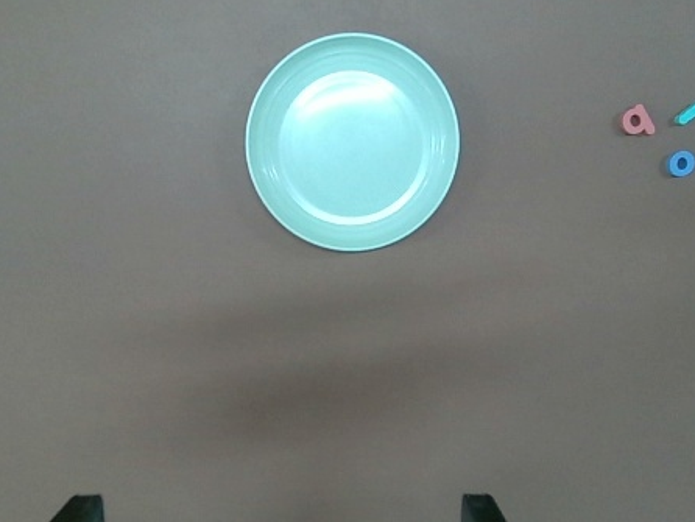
Input: Need depth of the spot at pixel (x=234, y=317) from the camera.
Output: 61.1 cm
Input: I'd like the distance from the camera to the spot at pixel (x=220, y=502).
Output: 64.6 cm
Input: Range to the spot at pixel (x=580, y=357)?
Output: 63.9 cm
Input: I'm checking: the spot at pixel (x=541, y=39) further than 20 cm from the camera?
Output: Yep
Input: Is the separation between the spot at pixel (x=164, y=474) and the camera under 30 cm?
Output: Nope
